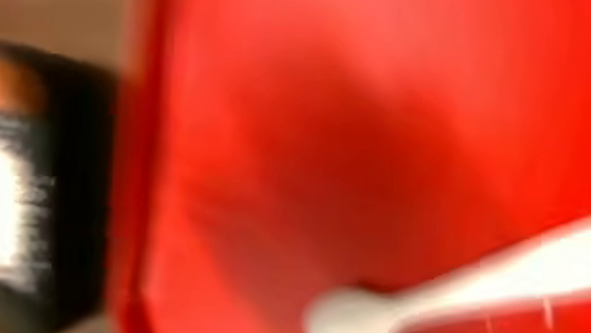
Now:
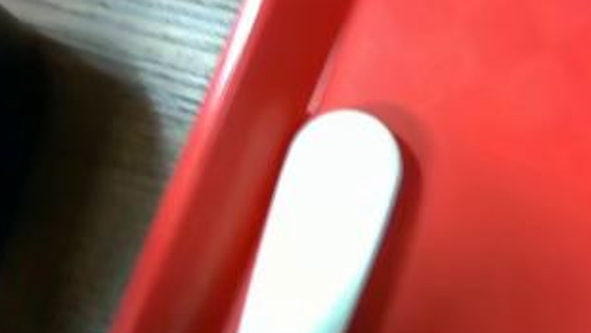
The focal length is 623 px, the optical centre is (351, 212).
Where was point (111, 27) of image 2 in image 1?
[96, 60]
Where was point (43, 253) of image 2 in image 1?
[98, 154]
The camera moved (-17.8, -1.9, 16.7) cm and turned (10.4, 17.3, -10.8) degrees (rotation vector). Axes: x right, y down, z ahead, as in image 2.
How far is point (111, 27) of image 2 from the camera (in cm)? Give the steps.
Same point in image 1: (96, 60)
Lens distortion: small
Without the rotation = (96, 60) rotated by (-10.4, -17.3, 10.8) degrees = (-116, 89)
Shift in x = -116 - 111 = -227 px
Pixels from centre = -116 - 351 = -467 px
Depth = (focal length * move right - pixels from centre * move ahead) / shift = (623 * (-17.8) - (-467) * 16.7) / (-227) = (-11089.4 - (-7798.9)) / (-227) = -3290.5 / (-227) = 14.5 cm
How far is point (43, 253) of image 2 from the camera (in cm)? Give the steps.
Same point in image 1: (98, 154)
Lens distortion: small
Without the rotation = (98, 154) rotated by (-10.4, -17.3, 10.8) degrees = (-148, 192)
Shift in x = -148 - 43 = -191 px
Pixels from centre = -148 - 351 = -499 px
Depth = (focal length * move right - pixels from centre * move ahead) / shift = (623 * (-17.8) - (-499) * 16.7) / (-191) = (-11089.4 - (-8333.3)) / (-191) = -2756.1 / (-191) = 14.4 cm
